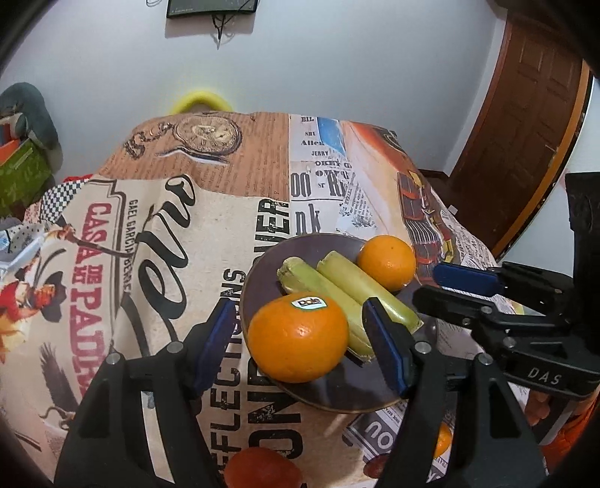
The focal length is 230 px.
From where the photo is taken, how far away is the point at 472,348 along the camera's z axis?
0.198 m

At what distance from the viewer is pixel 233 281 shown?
217mm

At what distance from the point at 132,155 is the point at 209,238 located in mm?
217

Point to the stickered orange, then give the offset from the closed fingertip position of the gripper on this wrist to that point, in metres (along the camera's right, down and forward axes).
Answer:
(298, 337), offset (-0.001, 0.018, -0.010)

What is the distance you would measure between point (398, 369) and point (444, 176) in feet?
7.865

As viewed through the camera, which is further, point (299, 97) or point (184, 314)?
point (299, 97)

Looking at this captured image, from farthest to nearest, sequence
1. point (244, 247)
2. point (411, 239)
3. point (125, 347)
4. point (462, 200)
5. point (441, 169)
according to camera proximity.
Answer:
1. point (441, 169)
2. point (462, 200)
3. point (411, 239)
4. point (244, 247)
5. point (125, 347)

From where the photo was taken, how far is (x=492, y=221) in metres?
1.479

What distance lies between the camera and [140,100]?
76.1 centimetres

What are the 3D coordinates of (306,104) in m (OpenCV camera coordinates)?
(0.033, -0.754, 1.113)

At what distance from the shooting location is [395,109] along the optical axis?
1.270 m

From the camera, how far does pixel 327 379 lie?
158 mm

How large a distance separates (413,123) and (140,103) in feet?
5.720

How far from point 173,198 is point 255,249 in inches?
4.58

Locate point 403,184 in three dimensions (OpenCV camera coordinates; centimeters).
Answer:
(18.6, -10.3, 38.0)

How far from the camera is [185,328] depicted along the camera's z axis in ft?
0.564

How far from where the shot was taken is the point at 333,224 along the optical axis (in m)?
0.300

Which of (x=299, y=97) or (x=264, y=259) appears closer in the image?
(x=264, y=259)
